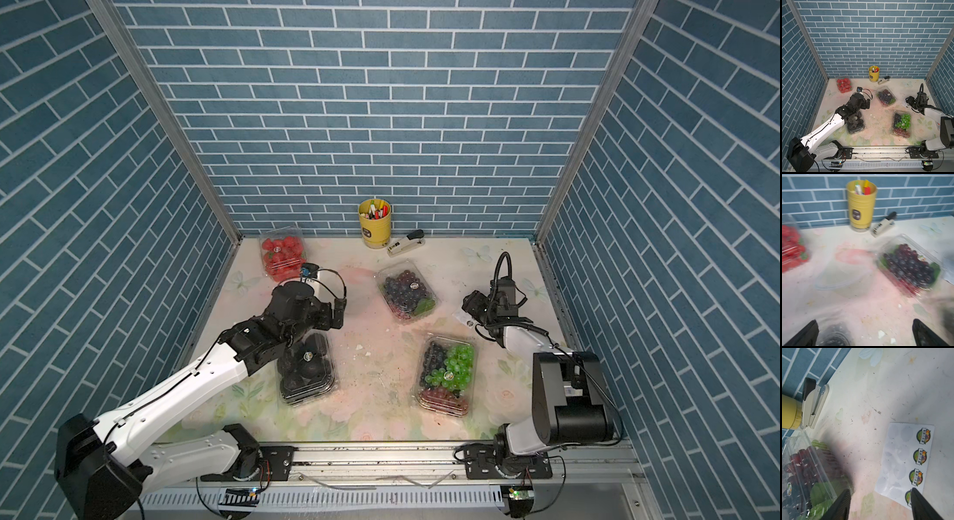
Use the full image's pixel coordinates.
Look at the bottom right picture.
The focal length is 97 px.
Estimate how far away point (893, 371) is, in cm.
19.7
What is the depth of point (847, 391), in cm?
27.7
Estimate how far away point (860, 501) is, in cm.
19.9
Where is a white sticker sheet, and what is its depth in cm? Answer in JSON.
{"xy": [907, 461], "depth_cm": 15.8}
